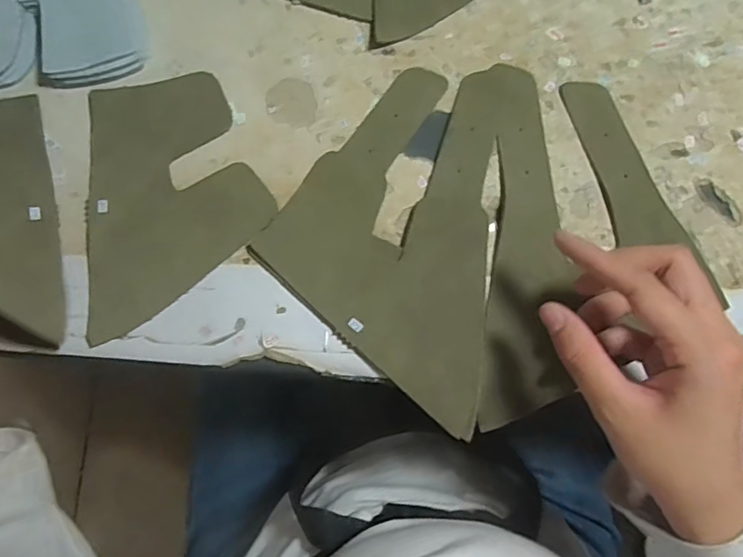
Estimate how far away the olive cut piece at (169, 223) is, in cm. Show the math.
Opposite edges: (126, 86), (126, 335)
Real size ≈ 14.7 cm
Apparent size = 335 − 86 = 249 px
Focal length ≈ 560 px
Depth = focal length × real size ÷ apparent size = 560 × 14.7 ÷ 249 = 33.1 cm
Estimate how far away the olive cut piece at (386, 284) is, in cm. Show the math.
Opposite edges: (441, 75), (441, 426)
Real size ≈ 20.4 cm
Apparent size = 426 − 75 = 351 px
Depth = focal length × real size ÷ apparent size = 560 × 20.4 ÷ 351 = 32.5 cm
